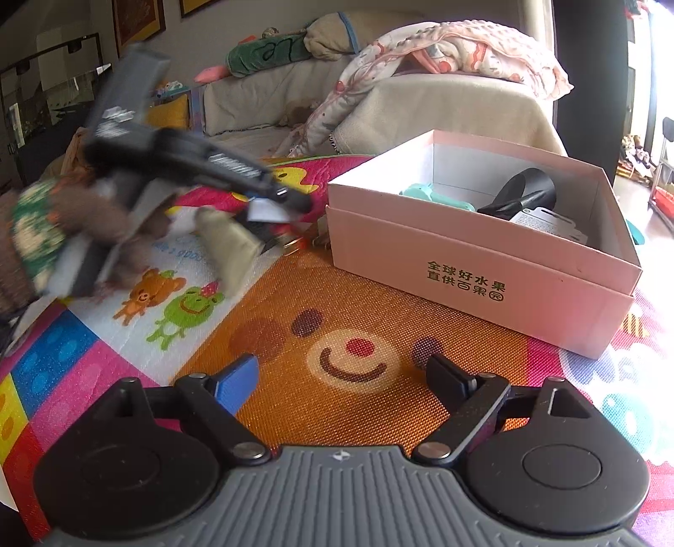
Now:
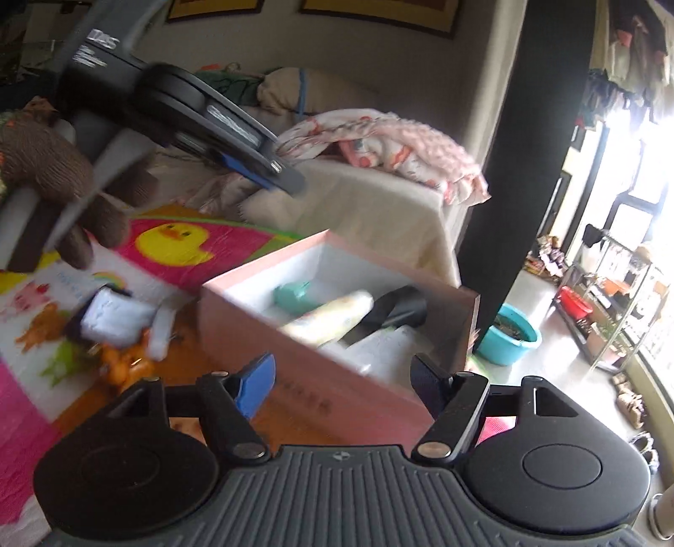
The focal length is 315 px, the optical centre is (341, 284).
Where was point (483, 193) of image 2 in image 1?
[566, 83]
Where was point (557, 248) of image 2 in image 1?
[641, 148]
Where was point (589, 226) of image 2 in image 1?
[666, 119]
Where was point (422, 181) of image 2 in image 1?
[506, 77]
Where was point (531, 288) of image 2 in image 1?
[626, 193]
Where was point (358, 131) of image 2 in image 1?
[427, 37]
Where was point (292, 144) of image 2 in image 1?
[363, 70]
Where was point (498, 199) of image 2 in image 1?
[578, 91]
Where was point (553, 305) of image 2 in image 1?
[650, 208]
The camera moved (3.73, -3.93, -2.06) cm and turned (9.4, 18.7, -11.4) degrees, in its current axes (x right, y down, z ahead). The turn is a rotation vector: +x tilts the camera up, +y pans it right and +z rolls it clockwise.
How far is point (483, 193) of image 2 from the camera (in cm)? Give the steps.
Match in image 1: (566, 83)
Lens distortion: too large to triangulate
Depth ≈ 56.6 cm
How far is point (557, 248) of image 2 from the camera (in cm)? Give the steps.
Match in image 1: (641, 148)
Lens distortion: too large to triangulate
Depth ≈ 278.3 cm
